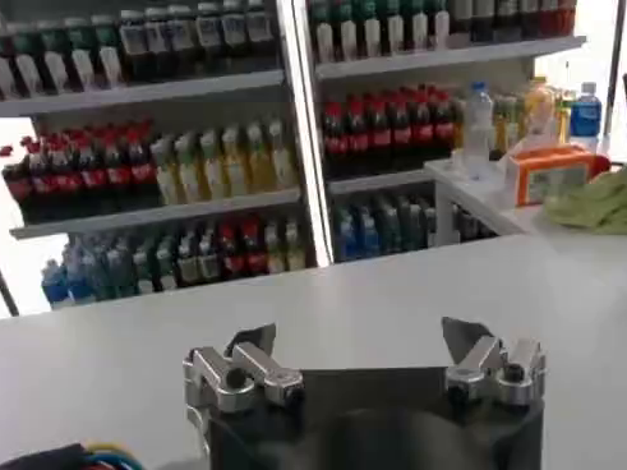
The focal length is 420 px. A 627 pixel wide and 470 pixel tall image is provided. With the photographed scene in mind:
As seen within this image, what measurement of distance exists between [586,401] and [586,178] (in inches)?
22.48

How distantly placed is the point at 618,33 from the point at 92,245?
5.975ft

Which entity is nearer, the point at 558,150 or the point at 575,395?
the point at 575,395

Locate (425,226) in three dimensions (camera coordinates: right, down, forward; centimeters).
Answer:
(39.0, -2.9, 143.5)

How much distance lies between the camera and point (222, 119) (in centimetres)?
162.5

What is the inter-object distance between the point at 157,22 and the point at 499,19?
40.50 inches

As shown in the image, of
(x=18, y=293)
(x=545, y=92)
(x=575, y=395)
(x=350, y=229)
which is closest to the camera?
(x=575, y=395)

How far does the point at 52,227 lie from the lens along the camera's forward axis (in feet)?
4.449

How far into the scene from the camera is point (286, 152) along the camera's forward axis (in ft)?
4.411

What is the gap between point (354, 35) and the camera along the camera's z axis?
127.6 cm

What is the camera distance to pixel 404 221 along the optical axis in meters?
1.439

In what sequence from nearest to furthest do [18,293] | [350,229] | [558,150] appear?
[558,150], [350,229], [18,293]

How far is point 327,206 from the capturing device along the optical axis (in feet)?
4.281

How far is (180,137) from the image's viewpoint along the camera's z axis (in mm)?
1386

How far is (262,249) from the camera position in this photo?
1.439m

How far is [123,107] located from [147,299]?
1.169 m

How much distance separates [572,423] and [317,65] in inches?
45.49

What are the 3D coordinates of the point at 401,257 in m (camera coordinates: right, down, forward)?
(0.140, 0.035, 0.659)

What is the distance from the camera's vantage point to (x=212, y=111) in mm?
1614

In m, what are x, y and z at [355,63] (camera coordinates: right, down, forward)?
(0.128, -0.510, 1.257)

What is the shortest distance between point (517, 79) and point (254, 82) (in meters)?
1.070

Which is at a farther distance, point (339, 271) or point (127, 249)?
point (127, 249)

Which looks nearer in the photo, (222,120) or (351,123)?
(351,123)
